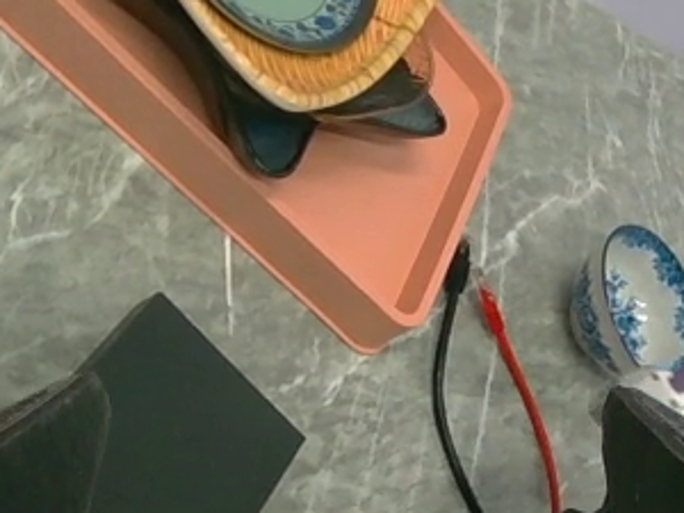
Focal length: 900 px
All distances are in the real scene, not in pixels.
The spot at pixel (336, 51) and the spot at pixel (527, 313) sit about 0.240 metres from each other.
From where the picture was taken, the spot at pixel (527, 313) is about 0.608 metres away.
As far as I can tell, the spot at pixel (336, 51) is 0.468 metres from the camera.
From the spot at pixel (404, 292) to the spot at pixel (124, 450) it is 0.197 metres.
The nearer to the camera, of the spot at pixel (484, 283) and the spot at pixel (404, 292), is the spot at pixel (404, 292).
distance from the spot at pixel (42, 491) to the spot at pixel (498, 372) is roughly 0.465 metres
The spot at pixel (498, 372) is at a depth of 0.567 metres.
